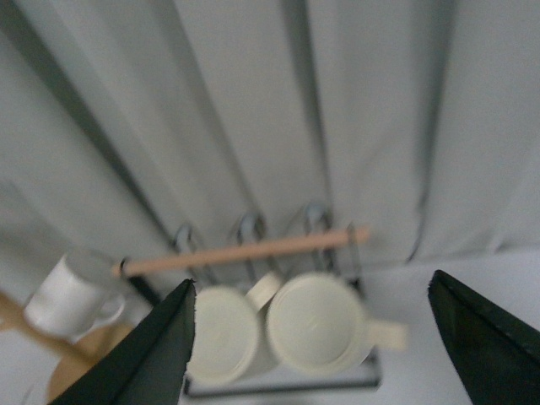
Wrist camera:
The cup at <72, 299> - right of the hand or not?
no
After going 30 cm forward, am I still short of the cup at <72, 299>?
no
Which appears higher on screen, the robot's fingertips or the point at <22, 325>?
the robot's fingertips
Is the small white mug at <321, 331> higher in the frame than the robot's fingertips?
no
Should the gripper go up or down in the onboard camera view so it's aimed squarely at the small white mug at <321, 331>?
down
